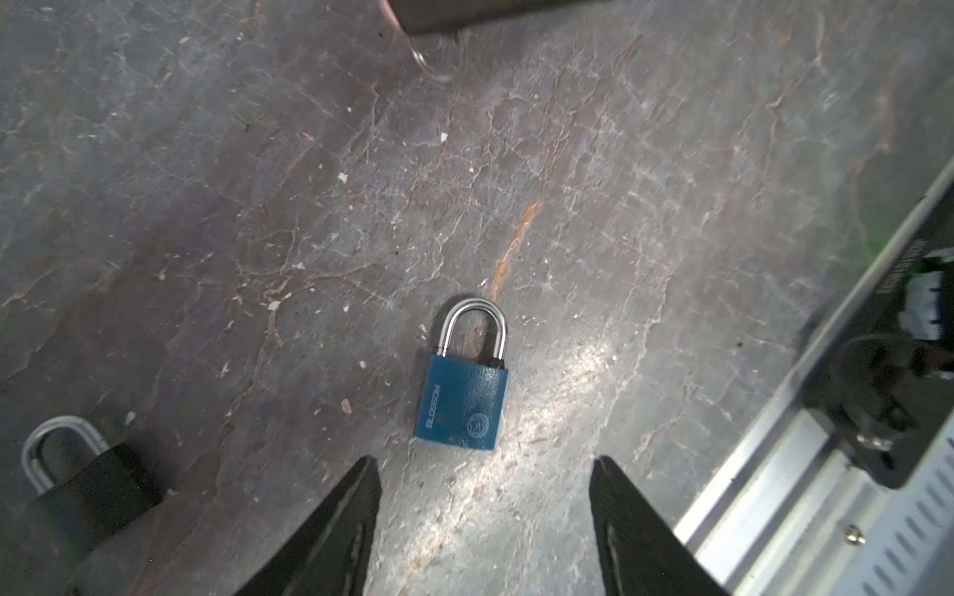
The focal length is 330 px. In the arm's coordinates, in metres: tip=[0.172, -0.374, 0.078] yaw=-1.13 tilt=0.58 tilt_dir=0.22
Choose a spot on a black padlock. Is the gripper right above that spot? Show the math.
Black padlock: pixel (87, 495)
Spot straight below the gripper: (463, 423)
Error right in the picture ≈ -0.146 m
Error up in the picture ≈ -0.021 m
Picture right, in the arm's axes = (cos(yaw), sin(yaw)) = (cos(-1.13), sin(-1.13)) = (0.427, -0.904)
Picture up, in the arm's axes = (-sin(yaw), cos(yaw)) = (0.904, 0.427)
Move = error right · picture right + error up · picture up = -0.146 · (0.427, -0.904) + (-0.021) · (0.904, 0.427) = (-0.081, 0.123) m
Target = tip + move = (0.172, -0.374) + (-0.081, 0.123) = (0.091, -0.251) m
Length of the move = √((-0.081)² + 0.123²) = 0.147 m
Lined up (within 0.02 m)? 0.147 ≥ 0.02, so no
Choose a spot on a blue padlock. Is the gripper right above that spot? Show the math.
Blue padlock: pixel (461, 403)
Spot straight below the gripper: (463, 423)
Error right in the picture ≈ -0.001 m
Error up in the picture ≈ 0.008 m
Picture right, in the arm's axes = (cos(yaw), sin(yaw)) = (cos(-1.13), sin(-1.13)) = (0.427, -0.904)
Picture up, in the arm's axes = (-sin(yaw), cos(yaw)) = (0.904, 0.427)
Move = error right · picture right + error up · picture up = -0.001 · (0.427, -0.904) + 0.008 · (0.904, 0.427) = (0.007, 0.004) m
Target = tip + move = (0.172, -0.374) + (0.007, 0.004) = (0.179, -0.370) m
Length of the move = √(0.007² + 0.004²) = 0.008 m
Lined up (within 0.02 m)? 0.008 < 0.02, so yes
